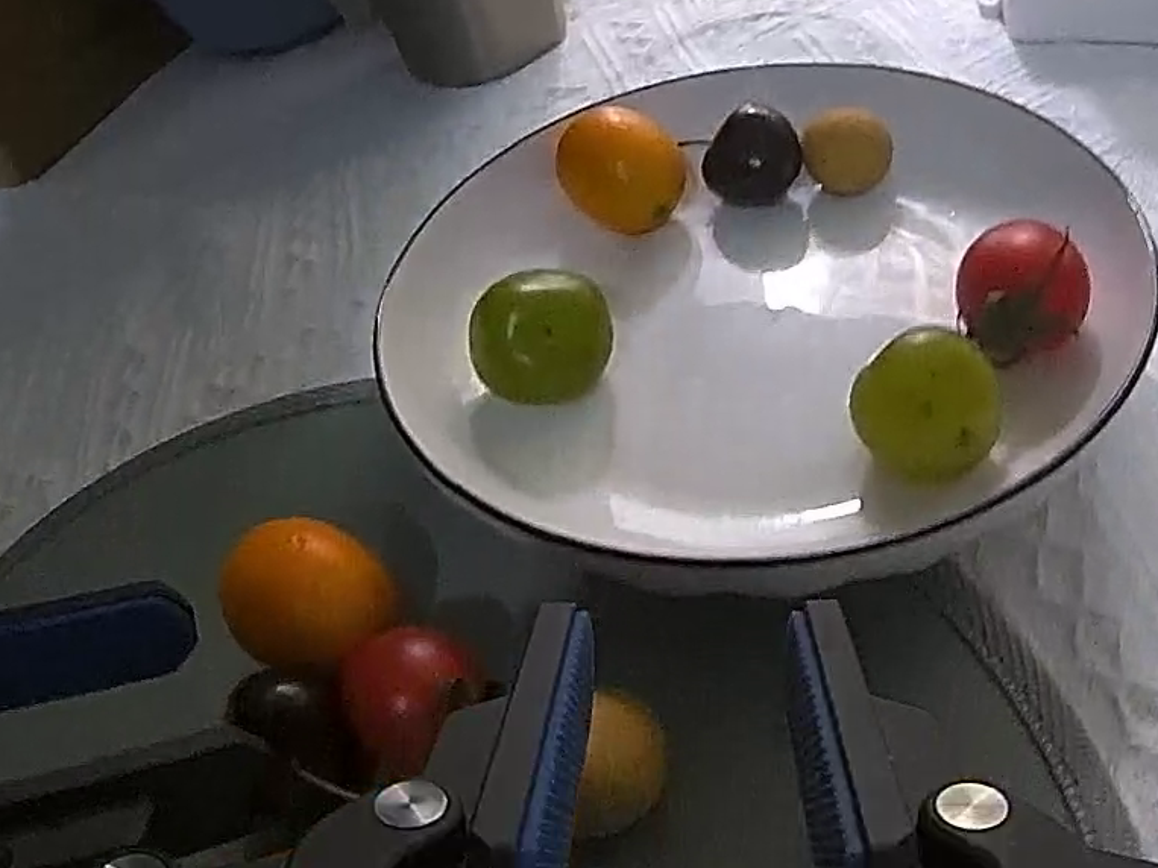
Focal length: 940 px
- If both were identical tools, which would look larger to this wrist camera, the dark fruit at (755, 155) or the yellowish fruit at (627, 744)?
A: the dark fruit
B: the yellowish fruit
- B
- Is it true that the yellowish fruit at (627, 744) is closer to the camera than the dark fruit at (755, 155)?
A: no
B: yes
- B
